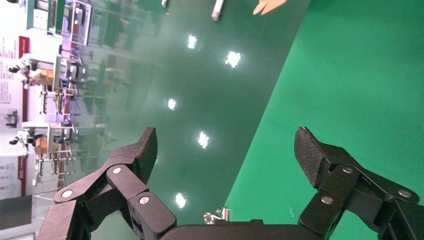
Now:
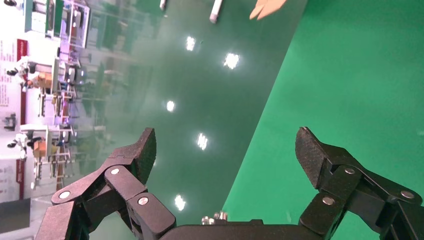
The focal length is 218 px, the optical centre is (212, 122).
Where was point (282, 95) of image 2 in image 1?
[285, 92]
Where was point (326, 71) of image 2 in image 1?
[330, 68]
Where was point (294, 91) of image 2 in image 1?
[297, 88]
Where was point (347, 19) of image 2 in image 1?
[352, 15]
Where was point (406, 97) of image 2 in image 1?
[412, 95]
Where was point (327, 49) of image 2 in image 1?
[331, 46]
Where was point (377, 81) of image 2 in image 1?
[382, 78]
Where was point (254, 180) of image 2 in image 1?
[256, 178]
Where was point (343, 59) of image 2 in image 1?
[347, 56]
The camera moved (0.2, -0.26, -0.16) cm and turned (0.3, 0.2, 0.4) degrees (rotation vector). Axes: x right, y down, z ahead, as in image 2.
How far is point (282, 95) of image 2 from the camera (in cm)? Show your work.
Same point in image 1: (285, 92)
Lens distortion: small
Without the rotation = (285, 92) rotated by (-0.3, -0.2, -0.4) degrees = (284, 93)
Shift in x = 284 - 282 = 2 px, too small to triangulate
Depth by eye ≈ 34.8 cm
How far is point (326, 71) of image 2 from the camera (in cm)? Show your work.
Same point in image 1: (330, 68)
Lens distortion: small
Without the rotation = (330, 68) rotated by (-0.3, -0.2, -0.4) degrees = (328, 68)
Shift in y = 68 - 71 = -3 px, too small to triangulate
Depth by eye ≈ 29.8 cm
